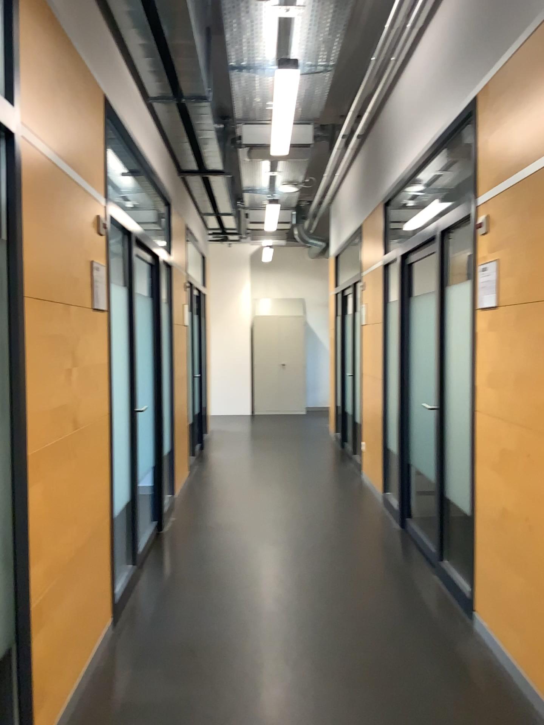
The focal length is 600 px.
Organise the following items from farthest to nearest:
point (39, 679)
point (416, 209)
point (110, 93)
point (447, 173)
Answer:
1. point (416, 209)
2. point (447, 173)
3. point (110, 93)
4. point (39, 679)

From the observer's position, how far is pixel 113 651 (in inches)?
109

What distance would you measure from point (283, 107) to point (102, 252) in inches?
94.7

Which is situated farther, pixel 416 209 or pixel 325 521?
pixel 325 521

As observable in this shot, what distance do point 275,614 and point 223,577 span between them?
56 centimetres

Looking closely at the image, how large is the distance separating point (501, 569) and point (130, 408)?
2.24 metres

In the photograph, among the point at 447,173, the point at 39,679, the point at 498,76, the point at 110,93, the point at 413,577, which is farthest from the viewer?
the point at 413,577

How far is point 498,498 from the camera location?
2600 millimetres

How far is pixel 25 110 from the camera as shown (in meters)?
1.91

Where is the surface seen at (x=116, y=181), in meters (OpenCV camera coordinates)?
(-0.85, -0.97, 3.29)

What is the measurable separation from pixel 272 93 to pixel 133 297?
1.85 meters

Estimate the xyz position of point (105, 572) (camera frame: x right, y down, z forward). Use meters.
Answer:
(-0.79, 0.99, 2.83)

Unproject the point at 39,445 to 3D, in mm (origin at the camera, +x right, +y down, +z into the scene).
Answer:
(-780, 282, 2018)

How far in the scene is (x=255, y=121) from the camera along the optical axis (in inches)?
195

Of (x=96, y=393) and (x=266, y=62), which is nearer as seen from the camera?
(x=96, y=393)

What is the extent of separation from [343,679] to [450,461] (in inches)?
53.3

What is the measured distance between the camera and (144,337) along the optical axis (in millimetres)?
4074

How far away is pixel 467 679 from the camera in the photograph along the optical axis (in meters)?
2.53

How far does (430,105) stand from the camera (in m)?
3.68

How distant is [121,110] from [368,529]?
325cm

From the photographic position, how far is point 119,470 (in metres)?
3.30

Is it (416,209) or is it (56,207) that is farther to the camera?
(416,209)

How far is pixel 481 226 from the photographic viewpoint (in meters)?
2.80
